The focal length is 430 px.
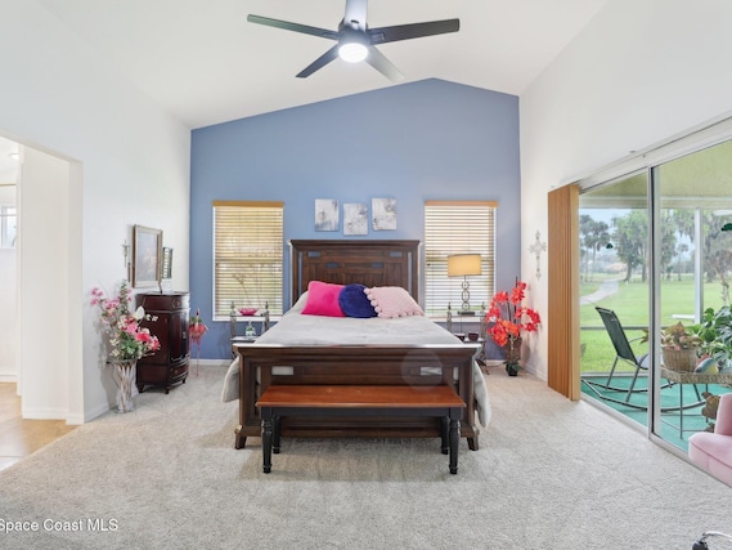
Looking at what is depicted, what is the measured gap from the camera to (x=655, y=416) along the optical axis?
318cm

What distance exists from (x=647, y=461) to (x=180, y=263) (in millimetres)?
4945

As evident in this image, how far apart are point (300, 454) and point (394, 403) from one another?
0.79m

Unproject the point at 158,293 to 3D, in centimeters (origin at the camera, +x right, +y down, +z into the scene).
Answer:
(-221, 19, 457)

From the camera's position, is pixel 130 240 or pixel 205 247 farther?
pixel 205 247

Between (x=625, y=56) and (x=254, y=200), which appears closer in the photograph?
(x=625, y=56)

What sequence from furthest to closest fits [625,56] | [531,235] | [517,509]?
1. [531,235]
2. [625,56]
3. [517,509]

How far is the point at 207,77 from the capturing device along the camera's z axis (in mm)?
4250

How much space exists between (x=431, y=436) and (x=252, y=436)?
1206 millimetres

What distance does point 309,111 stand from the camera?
5.53 meters

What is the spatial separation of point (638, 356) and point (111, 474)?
172 inches

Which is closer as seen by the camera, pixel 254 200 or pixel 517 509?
pixel 517 509

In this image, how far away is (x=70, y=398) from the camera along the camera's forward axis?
3.45 meters

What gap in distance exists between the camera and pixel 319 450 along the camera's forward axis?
294 cm

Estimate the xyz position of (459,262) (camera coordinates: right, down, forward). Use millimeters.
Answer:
(1119, -154, 5218)

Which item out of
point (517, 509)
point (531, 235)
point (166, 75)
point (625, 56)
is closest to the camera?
point (517, 509)

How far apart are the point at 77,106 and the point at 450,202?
4.02m

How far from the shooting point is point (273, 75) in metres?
4.50

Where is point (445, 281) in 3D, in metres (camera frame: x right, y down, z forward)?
(1.03, 0.08, 5.67)

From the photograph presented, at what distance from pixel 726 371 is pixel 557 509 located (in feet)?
6.09

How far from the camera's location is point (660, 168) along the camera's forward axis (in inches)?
125

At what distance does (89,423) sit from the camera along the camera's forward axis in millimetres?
3440

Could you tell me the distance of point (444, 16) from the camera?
390 centimetres
